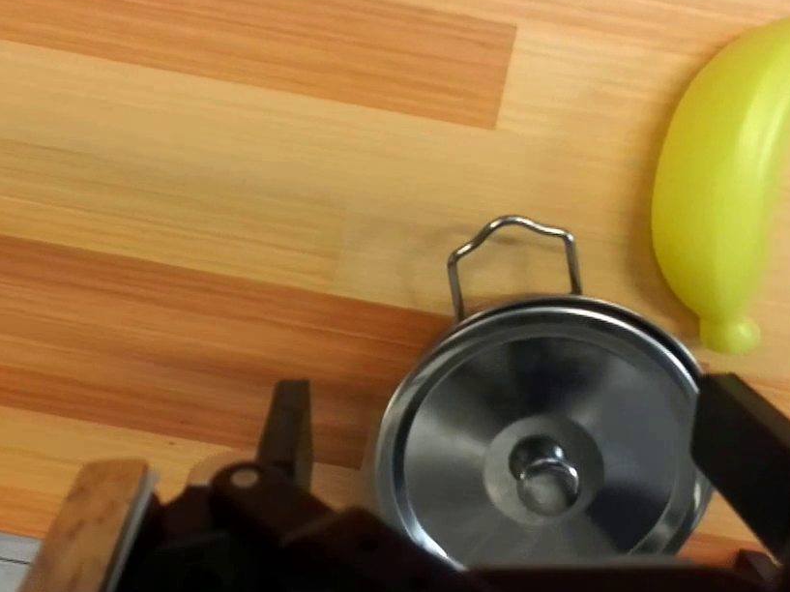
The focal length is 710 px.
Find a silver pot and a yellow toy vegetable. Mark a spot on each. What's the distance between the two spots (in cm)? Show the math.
Silver pot: pixel (534, 470), depth ~ 22.7 cm
Yellow toy vegetable: pixel (753, 90), depth ~ 19.0 cm
Difference in the image plane ~ 12.1 cm
Depth difference = 22.7 - 19.0 = 3.7 cm
Distance = sqrt(difference in the image plane**2 + depth difference**2) = sqrt(12.1**2 + 3.7**2) = 12.7 cm
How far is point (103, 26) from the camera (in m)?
0.221
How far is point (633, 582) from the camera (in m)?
0.092
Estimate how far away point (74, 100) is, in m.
0.227
